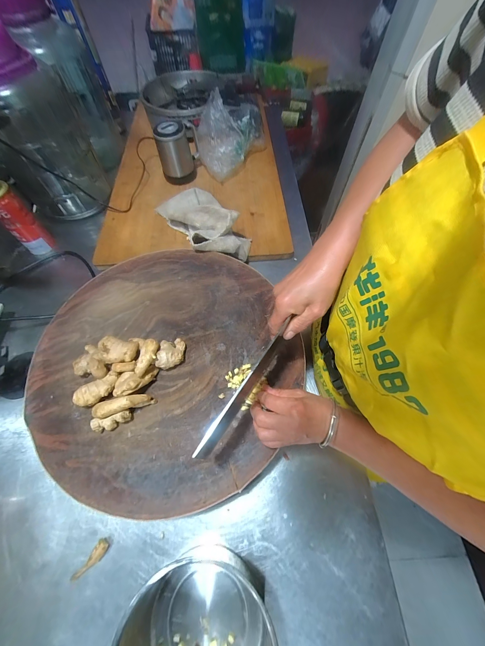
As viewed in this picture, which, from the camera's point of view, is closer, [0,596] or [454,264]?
[454,264]

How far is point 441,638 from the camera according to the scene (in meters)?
0.856

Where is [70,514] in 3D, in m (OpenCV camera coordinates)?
(-0.275, 0.307, 0.387)

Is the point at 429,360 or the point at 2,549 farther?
the point at 2,549

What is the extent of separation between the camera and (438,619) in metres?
0.872

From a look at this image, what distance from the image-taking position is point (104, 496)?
0.331 meters

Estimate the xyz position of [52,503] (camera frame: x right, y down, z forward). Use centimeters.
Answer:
(-31.1, 29.5, 39.6)

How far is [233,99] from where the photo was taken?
2.503 feet

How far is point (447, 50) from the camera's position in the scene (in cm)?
21.5

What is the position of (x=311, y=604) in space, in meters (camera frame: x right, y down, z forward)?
(0.095, 0.387, 0.333)

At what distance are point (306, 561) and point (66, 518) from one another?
37.8 cm

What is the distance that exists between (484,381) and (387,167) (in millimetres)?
268

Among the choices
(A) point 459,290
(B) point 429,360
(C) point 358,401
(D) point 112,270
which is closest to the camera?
(A) point 459,290

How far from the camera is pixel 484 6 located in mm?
179

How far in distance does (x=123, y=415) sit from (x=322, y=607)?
1.258 ft

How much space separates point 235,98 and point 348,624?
1215mm

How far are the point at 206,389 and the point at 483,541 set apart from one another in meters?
0.345

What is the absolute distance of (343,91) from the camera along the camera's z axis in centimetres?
170.2

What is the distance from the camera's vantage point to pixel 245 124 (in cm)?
73.5

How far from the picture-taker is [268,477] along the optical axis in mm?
405

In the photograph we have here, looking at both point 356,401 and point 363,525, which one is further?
point 363,525

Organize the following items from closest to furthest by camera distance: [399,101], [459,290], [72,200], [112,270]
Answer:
1. [459,290]
2. [112,270]
3. [72,200]
4. [399,101]

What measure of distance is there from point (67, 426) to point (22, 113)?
0.637m
